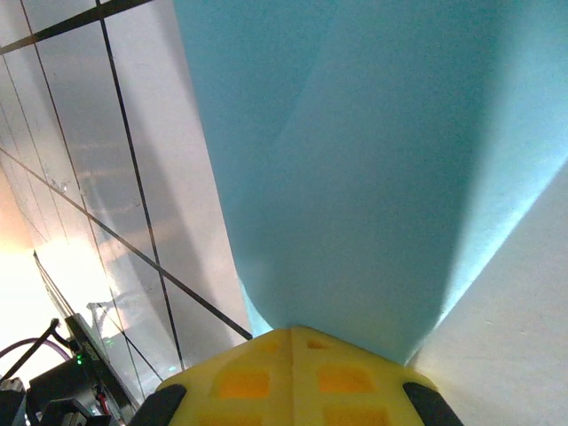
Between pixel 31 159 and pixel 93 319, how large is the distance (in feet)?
0.548

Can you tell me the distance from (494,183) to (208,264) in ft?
0.302

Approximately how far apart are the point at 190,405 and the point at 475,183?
5.7cm

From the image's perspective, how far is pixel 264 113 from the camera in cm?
7.5

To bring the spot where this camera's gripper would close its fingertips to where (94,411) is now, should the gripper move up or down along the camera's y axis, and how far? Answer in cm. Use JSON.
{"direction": "down", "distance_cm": 19.2}

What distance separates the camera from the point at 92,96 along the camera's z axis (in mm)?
146

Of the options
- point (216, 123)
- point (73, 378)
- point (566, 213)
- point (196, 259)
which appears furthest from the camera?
point (73, 378)

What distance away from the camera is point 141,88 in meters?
0.112

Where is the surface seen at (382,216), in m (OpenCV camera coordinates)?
(0.018, 0.000, 0.062)

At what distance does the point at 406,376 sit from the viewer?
0.064m

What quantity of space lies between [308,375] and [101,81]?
0.130 meters

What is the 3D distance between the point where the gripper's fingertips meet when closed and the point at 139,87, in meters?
0.092

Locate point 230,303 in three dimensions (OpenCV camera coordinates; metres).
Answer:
(-0.018, 0.029, 0.116)

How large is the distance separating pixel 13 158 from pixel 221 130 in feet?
1.390

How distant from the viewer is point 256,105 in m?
0.076

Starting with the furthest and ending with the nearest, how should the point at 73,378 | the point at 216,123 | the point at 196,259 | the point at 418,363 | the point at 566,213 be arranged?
the point at 73,378
the point at 196,259
the point at 216,123
the point at 418,363
the point at 566,213

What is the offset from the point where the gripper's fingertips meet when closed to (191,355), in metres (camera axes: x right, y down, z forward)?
(-0.046, 0.031, 0.071)

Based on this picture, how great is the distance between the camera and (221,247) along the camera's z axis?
0.354 ft

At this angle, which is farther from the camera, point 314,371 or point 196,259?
point 196,259

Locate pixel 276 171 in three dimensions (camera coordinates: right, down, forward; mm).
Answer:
(-2, -10, 78)

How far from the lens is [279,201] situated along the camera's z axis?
0.265 ft

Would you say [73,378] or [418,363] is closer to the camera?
[418,363]

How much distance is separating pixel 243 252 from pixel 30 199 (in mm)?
413

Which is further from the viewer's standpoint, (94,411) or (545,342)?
(94,411)

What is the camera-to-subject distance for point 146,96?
11.1 centimetres

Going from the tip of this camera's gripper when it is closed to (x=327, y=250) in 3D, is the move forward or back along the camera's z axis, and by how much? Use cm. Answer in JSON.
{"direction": "back", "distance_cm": 1.8}

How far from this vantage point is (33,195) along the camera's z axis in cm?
37.4
